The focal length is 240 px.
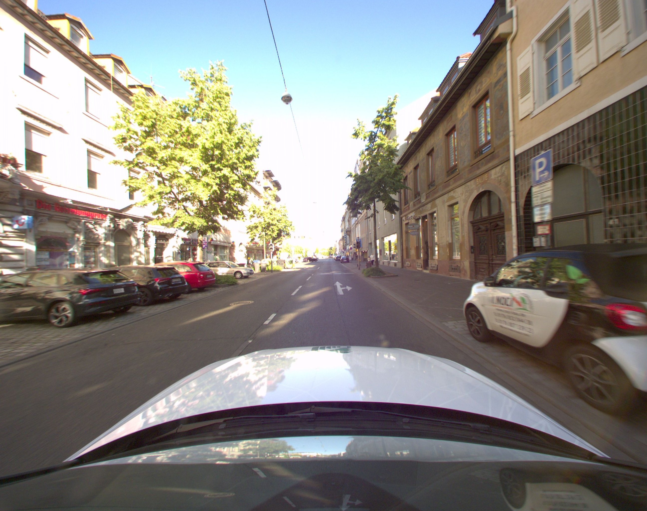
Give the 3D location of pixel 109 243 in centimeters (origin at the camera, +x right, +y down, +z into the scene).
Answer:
(-1244, -60, 1377)

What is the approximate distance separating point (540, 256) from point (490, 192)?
332 inches

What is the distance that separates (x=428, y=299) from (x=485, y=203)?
227 inches

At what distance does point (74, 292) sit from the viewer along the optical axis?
601cm

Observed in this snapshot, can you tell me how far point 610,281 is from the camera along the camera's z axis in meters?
2.28

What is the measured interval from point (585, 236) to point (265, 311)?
886 cm

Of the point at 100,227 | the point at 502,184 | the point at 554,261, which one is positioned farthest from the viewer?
the point at 100,227

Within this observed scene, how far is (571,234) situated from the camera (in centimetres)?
812

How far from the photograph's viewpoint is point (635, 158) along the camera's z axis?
5.09m

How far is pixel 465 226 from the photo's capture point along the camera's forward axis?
11488mm

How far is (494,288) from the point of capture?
12.2 ft

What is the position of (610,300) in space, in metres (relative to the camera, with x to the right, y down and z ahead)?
(2.65, 0.43, 2.27)

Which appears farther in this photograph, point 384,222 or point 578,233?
point 384,222

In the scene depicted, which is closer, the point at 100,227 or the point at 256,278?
the point at 100,227

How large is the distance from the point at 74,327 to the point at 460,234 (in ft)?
47.2

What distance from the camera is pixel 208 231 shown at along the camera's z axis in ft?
43.9

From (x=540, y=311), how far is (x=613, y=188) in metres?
5.18

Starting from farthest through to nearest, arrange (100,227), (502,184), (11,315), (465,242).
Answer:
(100,227), (465,242), (502,184), (11,315)

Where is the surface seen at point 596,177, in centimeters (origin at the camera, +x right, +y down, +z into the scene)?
(643, -180, 579)

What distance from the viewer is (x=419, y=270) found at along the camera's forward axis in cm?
1739

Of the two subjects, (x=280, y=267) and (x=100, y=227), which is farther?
(x=280, y=267)

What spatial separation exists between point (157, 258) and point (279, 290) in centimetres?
1341

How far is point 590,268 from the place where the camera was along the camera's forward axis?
2.45m
